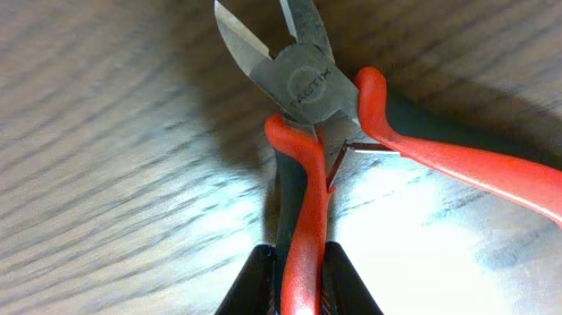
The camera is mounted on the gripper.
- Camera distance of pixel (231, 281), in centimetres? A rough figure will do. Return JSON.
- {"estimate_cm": 11}
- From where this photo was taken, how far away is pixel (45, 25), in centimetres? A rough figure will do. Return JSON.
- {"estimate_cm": 8}
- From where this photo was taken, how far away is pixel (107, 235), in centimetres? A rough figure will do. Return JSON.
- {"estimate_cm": 11}
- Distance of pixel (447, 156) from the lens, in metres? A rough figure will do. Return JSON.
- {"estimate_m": 0.07}
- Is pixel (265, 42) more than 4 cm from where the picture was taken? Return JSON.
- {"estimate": true}
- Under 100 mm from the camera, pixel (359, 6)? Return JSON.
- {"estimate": true}
